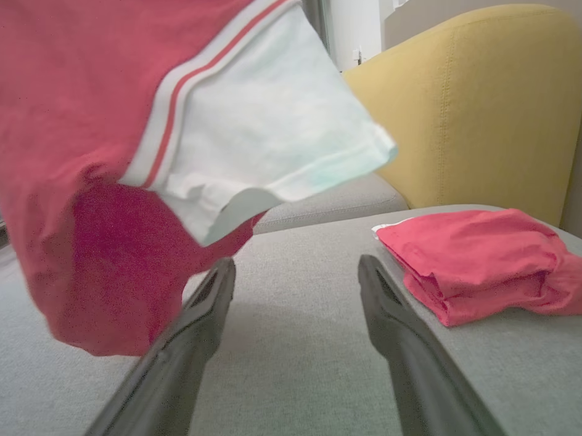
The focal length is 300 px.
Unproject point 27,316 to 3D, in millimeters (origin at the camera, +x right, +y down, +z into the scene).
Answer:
(-326, 121, 360)

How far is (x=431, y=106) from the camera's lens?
0.609 metres

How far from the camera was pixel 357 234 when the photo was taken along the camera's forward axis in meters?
0.433

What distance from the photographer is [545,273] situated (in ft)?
0.768

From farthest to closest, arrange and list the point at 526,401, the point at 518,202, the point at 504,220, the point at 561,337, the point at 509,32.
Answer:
1. the point at 518,202
2. the point at 509,32
3. the point at 504,220
4. the point at 561,337
5. the point at 526,401

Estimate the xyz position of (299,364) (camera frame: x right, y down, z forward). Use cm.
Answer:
(0.7, 11.6, 23.1)

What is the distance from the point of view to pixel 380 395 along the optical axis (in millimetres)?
199

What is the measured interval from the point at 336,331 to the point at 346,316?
0.021 m

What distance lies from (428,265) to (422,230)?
62 millimetres

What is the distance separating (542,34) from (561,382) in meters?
0.603

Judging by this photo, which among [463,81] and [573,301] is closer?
[573,301]

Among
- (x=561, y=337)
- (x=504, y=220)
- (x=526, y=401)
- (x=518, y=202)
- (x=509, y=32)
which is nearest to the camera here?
(x=526, y=401)

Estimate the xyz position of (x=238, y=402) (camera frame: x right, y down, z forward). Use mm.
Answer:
(-38, 133, 209)

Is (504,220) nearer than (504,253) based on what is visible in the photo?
No

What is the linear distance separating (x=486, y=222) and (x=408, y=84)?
48.6 centimetres

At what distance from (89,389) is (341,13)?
2903 mm

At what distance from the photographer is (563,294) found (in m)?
0.226

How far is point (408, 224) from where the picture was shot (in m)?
0.345

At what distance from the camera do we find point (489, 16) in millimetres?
547

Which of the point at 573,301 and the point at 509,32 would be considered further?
the point at 509,32

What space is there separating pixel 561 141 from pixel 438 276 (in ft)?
1.844

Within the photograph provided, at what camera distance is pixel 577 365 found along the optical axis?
0.195 meters

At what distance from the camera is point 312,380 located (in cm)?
21.7
